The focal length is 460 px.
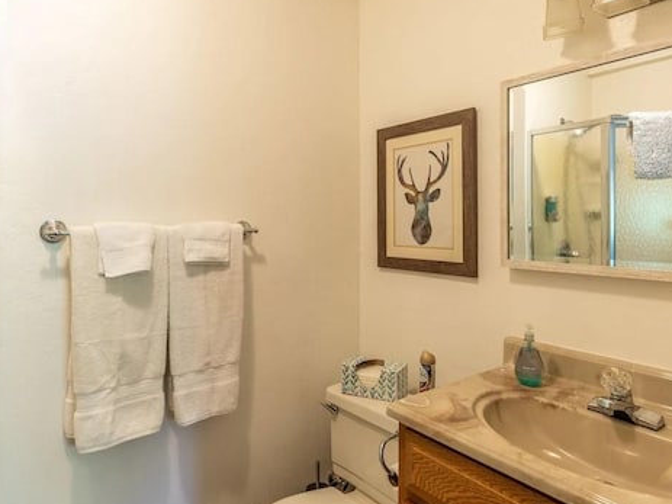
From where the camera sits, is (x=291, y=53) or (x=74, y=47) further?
(x=291, y=53)

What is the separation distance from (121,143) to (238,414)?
96 centimetres

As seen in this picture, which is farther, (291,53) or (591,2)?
(291,53)

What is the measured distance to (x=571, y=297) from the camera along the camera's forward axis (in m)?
1.26

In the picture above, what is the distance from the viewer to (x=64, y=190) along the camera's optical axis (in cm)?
123

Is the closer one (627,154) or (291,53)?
(627,154)

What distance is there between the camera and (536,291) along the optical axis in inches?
52.3

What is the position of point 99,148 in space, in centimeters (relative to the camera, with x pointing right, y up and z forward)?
(-67, 29, 128)

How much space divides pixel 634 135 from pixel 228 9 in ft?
4.18

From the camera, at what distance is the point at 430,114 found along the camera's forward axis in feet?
5.26

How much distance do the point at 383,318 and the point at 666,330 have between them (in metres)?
0.93

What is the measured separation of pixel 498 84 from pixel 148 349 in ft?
4.27

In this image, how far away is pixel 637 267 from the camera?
111cm

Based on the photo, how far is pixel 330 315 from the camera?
1.81 metres

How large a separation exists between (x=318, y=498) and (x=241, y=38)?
1.54 metres

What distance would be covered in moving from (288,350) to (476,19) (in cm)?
129

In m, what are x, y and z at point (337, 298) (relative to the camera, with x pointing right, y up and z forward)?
(0.01, -0.19, 1.83)

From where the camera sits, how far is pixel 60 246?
1.23 metres

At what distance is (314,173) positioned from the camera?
1.74 meters

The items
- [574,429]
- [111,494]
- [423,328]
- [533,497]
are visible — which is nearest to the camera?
[533,497]

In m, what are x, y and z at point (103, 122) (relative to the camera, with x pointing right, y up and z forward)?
(-0.66, 0.37, 1.28)

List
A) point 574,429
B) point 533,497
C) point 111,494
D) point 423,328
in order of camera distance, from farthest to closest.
point 423,328
point 111,494
point 574,429
point 533,497

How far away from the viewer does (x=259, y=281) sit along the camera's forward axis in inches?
63.6
